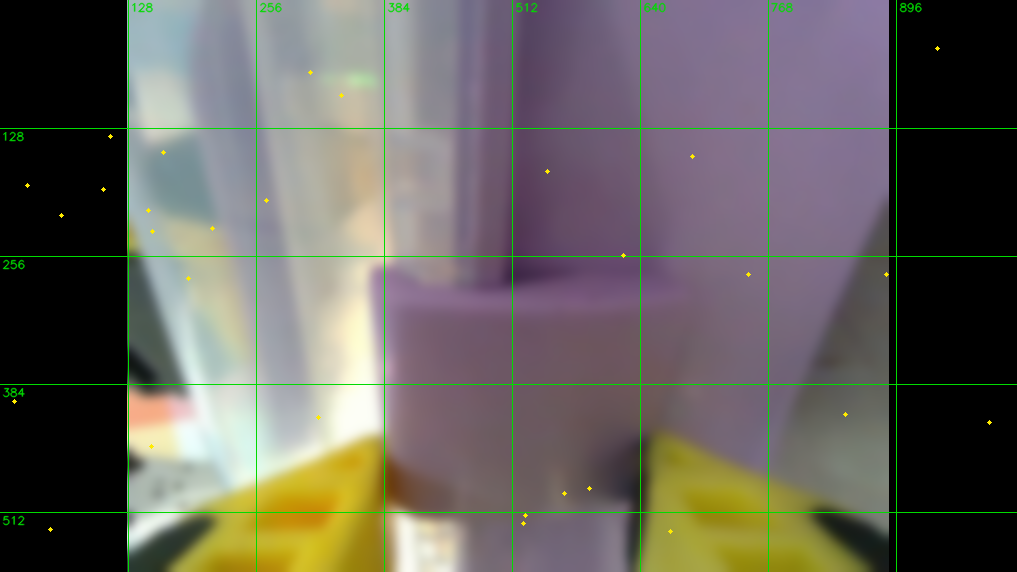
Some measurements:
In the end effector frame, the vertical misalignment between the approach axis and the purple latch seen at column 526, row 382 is 2.7cm up.
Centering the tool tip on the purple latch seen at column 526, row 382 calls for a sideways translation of 0.2cm right.
